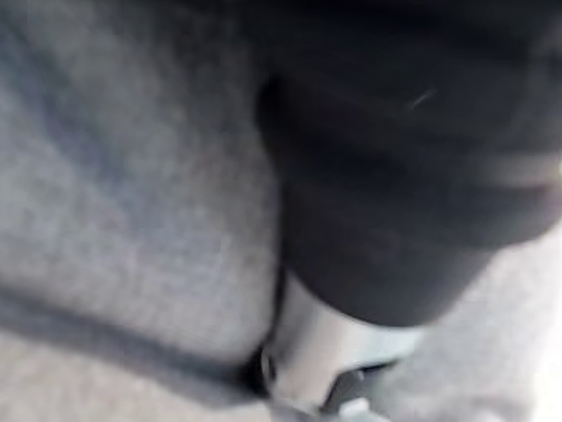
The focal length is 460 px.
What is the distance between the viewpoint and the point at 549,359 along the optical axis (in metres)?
0.09

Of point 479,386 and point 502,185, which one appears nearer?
point 502,185

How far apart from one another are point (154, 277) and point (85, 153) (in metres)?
0.03

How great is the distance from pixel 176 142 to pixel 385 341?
0.05 m

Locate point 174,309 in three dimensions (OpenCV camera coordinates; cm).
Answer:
(-2.0, 1.8, 8.3)

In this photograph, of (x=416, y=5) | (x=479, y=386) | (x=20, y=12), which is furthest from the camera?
(x=479, y=386)

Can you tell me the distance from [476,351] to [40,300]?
7.7 centimetres

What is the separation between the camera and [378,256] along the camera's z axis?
0.07 m

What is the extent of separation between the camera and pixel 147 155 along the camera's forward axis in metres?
0.07

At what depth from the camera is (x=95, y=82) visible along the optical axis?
69mm

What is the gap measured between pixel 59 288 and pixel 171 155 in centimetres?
2.8

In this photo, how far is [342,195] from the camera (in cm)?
5.9

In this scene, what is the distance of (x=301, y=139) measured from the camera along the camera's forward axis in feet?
0.20

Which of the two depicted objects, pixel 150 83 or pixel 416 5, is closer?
pixel 416 5

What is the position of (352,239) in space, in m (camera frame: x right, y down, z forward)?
(0.010, 0.004, 0.065)

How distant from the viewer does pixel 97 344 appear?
7.3cm

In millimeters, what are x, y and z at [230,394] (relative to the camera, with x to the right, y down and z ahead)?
(-11, 40, 98)

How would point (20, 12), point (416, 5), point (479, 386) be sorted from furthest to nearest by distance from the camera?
point (479, 386)
point (20, 12)
point (416, 5)

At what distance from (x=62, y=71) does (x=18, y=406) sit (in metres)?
0.05

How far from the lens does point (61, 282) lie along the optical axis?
0.07 m

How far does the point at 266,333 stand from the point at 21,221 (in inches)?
2.07

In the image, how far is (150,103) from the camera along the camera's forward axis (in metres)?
0.07
